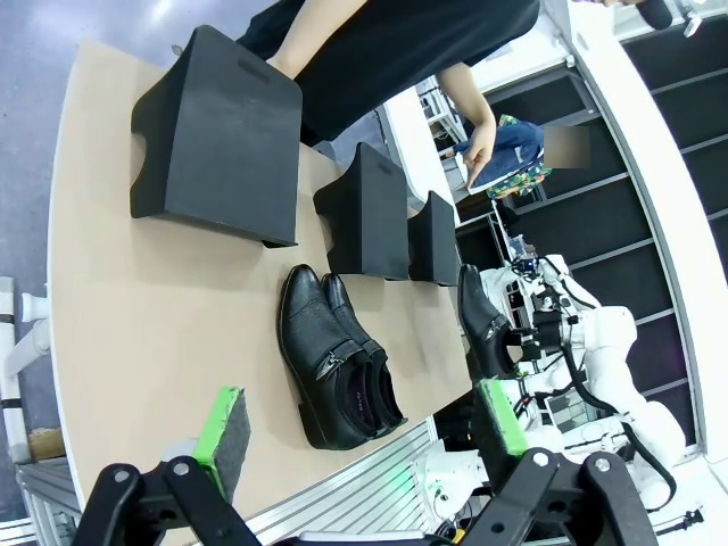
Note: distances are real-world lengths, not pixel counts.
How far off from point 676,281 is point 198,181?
489.3 cm

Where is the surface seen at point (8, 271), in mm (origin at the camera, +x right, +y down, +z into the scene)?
(-1144, -26, 975)

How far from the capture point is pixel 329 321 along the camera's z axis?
0.576 metres

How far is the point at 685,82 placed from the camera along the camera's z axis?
11.984 feet

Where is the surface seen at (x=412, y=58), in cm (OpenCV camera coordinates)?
(10.2, -45.7, 76.7)

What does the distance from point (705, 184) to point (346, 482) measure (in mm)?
5119

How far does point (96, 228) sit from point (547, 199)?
5136 millimetres

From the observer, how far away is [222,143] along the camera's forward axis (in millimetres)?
439

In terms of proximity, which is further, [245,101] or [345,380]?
[345,380]

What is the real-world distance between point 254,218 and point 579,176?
503.5 cm

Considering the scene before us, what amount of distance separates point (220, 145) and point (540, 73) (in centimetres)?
561.1

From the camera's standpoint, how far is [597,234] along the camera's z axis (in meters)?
4.367

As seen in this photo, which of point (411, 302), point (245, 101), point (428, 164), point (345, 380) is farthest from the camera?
point (428, 164)

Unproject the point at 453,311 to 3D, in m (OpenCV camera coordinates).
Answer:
(0.296, 0.104, 1.332)

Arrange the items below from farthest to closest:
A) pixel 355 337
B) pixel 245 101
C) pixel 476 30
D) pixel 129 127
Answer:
pixel 476 30 → pixel 355 337 → pixel 245 101 → pixel 129 127

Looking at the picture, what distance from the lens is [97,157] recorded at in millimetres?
370

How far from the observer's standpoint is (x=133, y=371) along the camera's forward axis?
1.151 feet

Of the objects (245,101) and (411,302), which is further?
(411,302)

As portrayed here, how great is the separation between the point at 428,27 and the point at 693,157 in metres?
4.895

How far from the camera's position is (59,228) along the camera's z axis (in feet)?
1.037

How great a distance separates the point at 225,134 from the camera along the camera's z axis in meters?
0.442

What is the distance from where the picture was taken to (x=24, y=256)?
3.390 ft

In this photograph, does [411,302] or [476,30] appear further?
[411,302]
